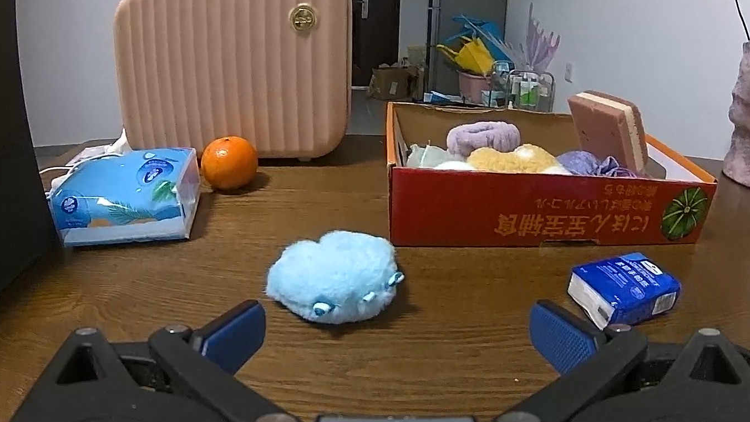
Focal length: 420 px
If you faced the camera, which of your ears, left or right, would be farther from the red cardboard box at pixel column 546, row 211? right
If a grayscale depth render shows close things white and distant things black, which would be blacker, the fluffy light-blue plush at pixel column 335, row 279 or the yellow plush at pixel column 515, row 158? the yellow plush
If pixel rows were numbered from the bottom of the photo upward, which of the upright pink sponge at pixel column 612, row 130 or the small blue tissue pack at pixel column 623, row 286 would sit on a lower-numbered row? the small blue tissue pack
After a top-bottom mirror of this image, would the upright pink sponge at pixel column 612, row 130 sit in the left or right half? right
